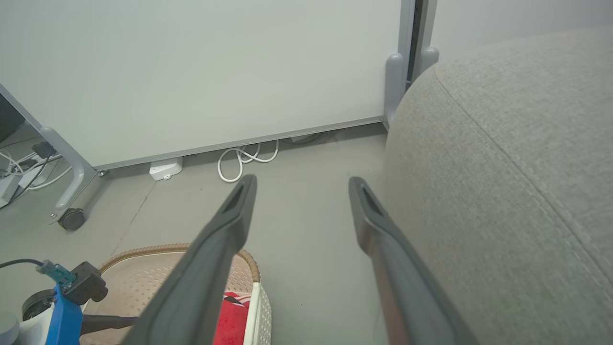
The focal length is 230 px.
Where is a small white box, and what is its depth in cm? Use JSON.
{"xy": [166, 168], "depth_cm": 74.3}
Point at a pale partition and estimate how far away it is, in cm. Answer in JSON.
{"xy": [215, 72], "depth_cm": 54.8}
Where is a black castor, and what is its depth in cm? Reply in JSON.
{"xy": [72, 219], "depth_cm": 64.3}
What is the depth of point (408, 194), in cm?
27.3
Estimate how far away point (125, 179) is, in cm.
78.6
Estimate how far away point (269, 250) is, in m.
0.511
